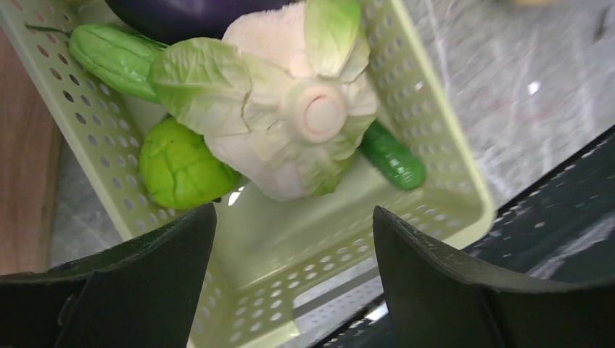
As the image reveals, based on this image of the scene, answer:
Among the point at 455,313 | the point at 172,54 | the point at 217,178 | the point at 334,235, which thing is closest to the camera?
the point at 455,313

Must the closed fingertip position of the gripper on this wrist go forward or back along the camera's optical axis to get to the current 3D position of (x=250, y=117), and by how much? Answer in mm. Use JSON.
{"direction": "forward", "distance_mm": 24}

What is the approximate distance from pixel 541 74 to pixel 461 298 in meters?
0.30

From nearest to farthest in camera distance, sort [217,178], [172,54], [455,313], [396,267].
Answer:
[455,313], [396,267], [172,54], [217,178]

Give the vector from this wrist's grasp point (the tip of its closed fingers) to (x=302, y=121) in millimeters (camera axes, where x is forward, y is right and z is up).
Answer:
(19, 4, 47)

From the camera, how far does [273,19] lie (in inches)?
6.77

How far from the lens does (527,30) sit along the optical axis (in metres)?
0.28

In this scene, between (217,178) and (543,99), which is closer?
(217,178)

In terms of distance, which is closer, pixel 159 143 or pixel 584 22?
pixel 159 143

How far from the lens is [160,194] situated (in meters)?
0.20

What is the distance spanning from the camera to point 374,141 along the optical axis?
0.788 feet

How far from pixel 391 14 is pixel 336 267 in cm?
17.5

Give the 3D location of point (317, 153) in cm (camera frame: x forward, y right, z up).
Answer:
(18.7, 0.6, 1.4)

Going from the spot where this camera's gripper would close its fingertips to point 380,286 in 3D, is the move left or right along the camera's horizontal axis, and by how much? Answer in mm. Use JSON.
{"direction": "right", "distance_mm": 52}

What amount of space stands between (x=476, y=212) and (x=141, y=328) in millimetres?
194

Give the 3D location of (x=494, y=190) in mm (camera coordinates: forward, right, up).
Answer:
(283, 171, -13)

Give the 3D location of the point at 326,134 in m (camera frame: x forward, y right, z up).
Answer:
(0.175, 0.011, 0.023)

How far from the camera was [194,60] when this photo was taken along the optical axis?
17.4 centimetres

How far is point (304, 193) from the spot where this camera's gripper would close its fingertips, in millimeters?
56

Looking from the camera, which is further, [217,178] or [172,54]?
[217,178]

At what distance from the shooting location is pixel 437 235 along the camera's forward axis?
0.20 meters

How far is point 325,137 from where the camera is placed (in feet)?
0.57

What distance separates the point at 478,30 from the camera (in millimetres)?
273

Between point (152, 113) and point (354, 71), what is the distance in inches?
6.60

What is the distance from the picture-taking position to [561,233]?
28.7 centimetres

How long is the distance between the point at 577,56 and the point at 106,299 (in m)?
0.38
